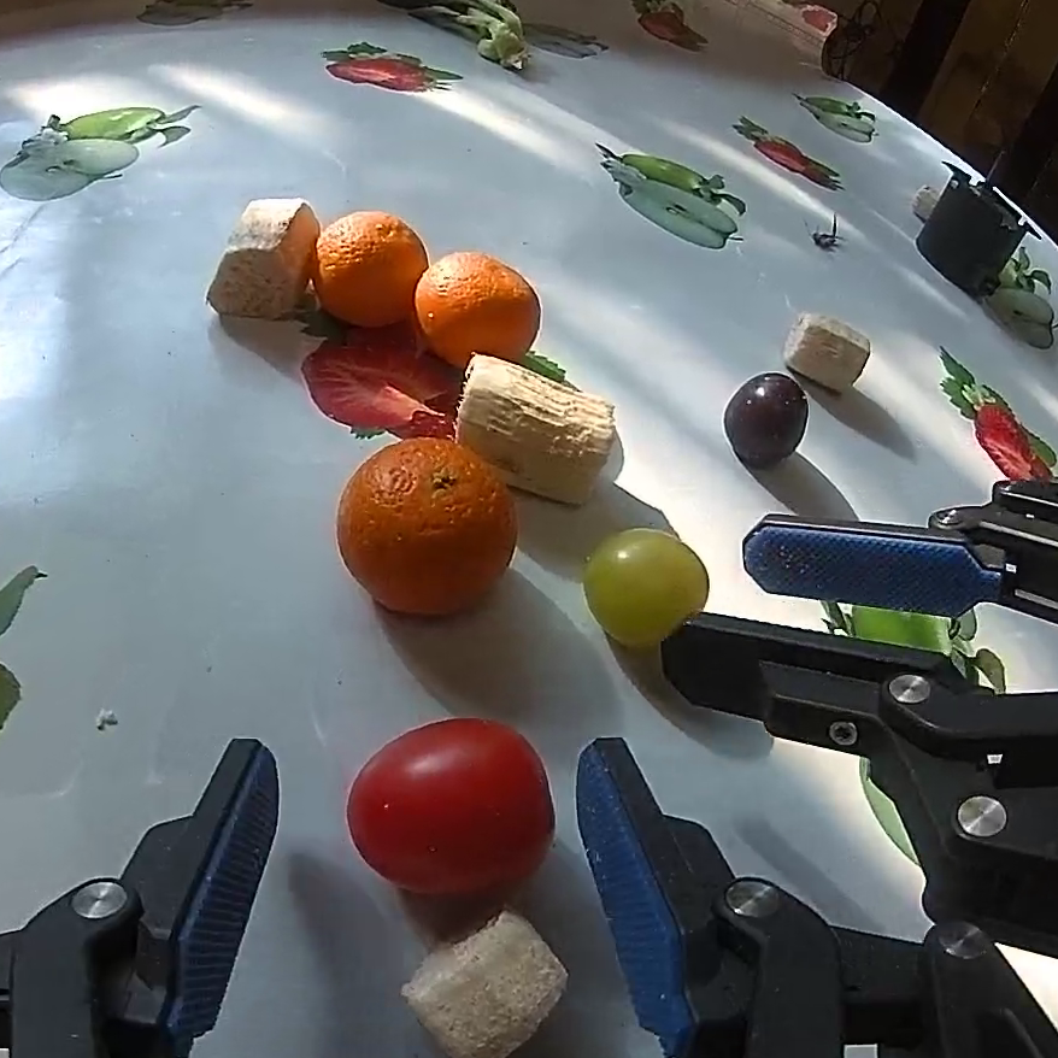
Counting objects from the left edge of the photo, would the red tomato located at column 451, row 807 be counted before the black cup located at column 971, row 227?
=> yes
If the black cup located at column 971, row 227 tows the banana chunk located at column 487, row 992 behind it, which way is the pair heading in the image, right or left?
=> right
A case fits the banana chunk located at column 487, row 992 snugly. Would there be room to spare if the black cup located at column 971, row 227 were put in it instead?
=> no
